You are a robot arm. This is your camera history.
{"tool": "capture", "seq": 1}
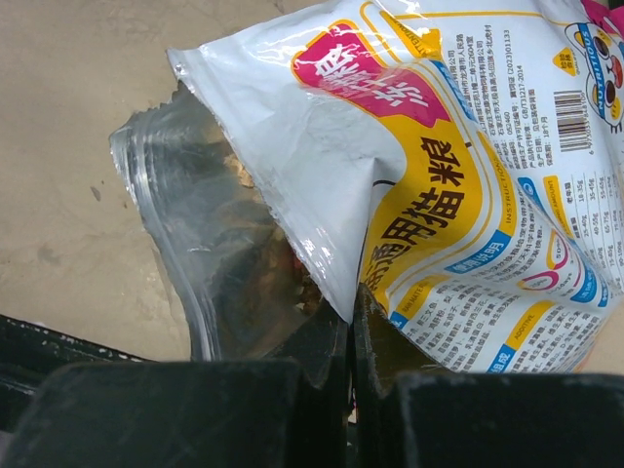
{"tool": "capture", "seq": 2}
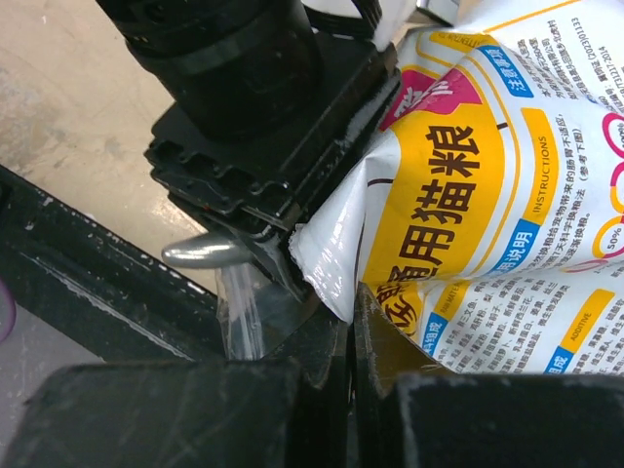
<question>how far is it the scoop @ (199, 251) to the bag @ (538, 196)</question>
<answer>roughly 5.4 inches</answer>
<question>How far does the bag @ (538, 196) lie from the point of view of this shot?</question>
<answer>roughly 5.5 inches</answer>
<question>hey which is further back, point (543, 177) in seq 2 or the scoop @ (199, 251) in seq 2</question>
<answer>the scoop @ (199, 251) in seq 2</answer>
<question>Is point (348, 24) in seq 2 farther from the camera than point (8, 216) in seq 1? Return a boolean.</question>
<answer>false</answer>
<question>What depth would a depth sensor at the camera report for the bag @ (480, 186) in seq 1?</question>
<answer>roughly 5.8 inches</answer>
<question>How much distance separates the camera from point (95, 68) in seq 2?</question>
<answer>roughly 16.1 inches</answer>
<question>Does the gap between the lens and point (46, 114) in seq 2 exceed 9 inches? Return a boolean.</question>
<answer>true</answer>
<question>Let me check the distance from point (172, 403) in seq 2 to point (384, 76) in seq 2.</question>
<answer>roughly 6.0 inches</answer>
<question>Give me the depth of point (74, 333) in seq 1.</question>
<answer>roughly 17.0 inches</answer>
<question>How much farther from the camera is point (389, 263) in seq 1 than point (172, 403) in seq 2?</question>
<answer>4.9 inches</answer>
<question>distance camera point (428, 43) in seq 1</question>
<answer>roughly 6.9 inches</answer>
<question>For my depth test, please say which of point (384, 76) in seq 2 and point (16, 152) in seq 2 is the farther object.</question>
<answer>point (16, 152) in seq 2</answer>
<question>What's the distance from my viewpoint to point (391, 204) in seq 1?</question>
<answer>roughly 5.5 inches</answer>
